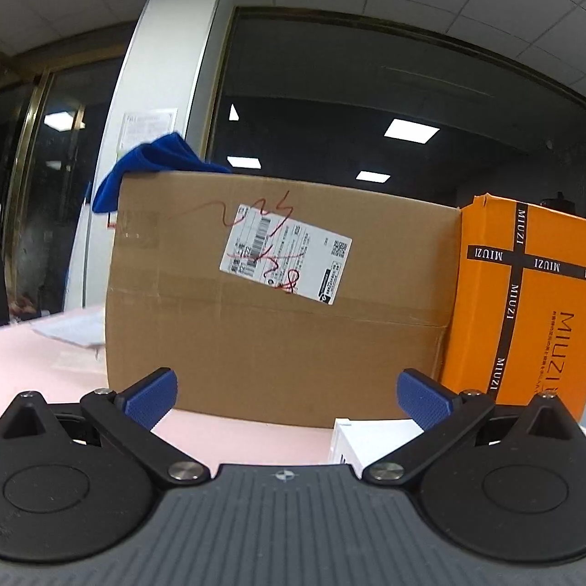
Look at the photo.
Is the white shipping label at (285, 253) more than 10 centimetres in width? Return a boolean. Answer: false
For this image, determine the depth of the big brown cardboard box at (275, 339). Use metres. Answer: I'd say 0.375 metres.
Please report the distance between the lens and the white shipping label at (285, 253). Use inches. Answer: It's 14.5 inches away.
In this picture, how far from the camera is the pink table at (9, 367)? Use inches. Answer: That's 15.3 inches.
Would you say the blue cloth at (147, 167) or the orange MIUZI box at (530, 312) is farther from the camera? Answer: The blue cloth is further.
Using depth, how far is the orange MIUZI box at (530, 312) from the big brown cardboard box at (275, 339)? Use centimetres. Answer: The distance is about 28.2 centimetres.
